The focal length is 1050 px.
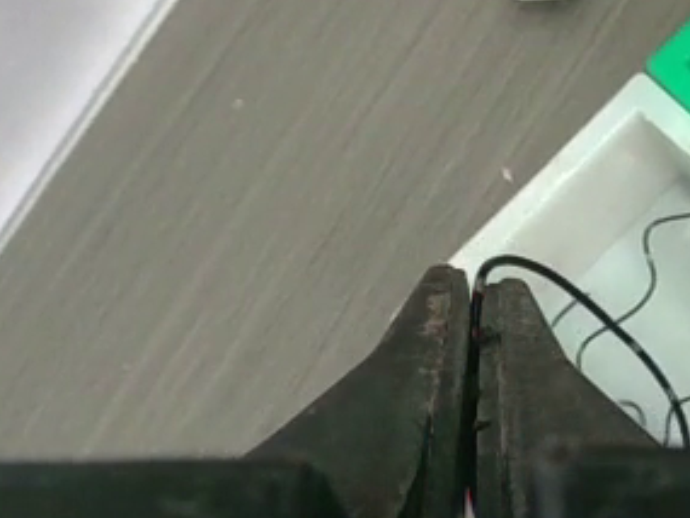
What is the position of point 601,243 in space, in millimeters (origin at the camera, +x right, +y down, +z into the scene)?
(100, -6, 400)

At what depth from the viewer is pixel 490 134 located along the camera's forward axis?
445 mm

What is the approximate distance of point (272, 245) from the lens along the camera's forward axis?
0.487 metres

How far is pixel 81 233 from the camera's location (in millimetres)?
542

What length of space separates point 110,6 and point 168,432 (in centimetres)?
21.8

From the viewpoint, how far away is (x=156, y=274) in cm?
51.4

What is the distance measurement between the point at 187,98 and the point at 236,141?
40mm

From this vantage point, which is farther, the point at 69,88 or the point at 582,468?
the point at 69,88

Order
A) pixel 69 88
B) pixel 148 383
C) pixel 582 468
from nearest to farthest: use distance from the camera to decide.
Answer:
1. pixel 582 468
2. pixel 148 383
3. pixel 69 88

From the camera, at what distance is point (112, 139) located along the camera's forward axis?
21.52 inches

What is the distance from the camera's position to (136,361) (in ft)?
1.669

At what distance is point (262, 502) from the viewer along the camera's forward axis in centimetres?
3.7

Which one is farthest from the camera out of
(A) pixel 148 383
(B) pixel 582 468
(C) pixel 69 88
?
(C) pixel 69 88

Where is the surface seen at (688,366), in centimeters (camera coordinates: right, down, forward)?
(12.9, 4.0, 38.4)

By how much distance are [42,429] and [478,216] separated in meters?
0.237

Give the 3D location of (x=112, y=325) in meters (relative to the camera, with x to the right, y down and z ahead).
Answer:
(-0.108, 0.030, 0.520)

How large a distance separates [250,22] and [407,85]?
0.323ft

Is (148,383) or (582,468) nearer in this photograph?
(582,468)

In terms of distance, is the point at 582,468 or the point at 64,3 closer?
the point at 582,468

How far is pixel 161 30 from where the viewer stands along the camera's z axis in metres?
0.547

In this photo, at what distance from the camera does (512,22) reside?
0.451m

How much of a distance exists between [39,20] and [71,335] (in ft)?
0.504

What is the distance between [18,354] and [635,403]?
309mm
